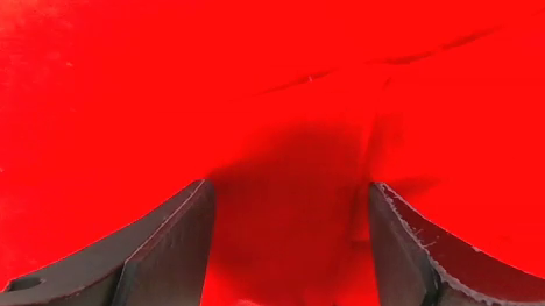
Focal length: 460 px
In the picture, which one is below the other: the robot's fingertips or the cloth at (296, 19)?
the robot's fingertips
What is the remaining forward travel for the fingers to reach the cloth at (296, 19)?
~6.1 centimetres
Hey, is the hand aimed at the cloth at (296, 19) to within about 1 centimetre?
no
